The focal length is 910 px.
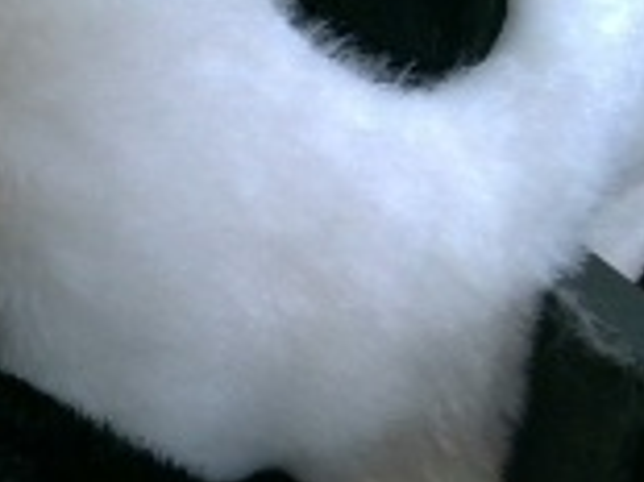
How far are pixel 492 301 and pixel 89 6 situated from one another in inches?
1.87

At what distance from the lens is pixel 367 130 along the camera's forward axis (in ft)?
0.29

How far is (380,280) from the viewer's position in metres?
0.09

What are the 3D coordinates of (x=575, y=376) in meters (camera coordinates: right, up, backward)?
(0.021, -0.012, -0.084)

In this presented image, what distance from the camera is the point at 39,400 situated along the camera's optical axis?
0.294 ft

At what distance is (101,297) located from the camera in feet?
0.29

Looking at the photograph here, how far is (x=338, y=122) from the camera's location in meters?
0.09

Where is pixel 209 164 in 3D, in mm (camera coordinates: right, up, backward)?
(-11, 7, -87)

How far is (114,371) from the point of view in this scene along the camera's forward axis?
9.2cm

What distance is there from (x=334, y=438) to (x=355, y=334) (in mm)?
13

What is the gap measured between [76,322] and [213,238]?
0.02 meters

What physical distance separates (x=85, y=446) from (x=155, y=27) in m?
0.04

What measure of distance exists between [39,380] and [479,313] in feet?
0.14

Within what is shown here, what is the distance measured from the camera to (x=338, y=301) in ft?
0.30

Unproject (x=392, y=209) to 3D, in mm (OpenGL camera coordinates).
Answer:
(6, 3, -91)

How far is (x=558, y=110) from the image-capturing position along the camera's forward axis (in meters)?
0.10

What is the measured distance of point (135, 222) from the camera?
0.09 metres
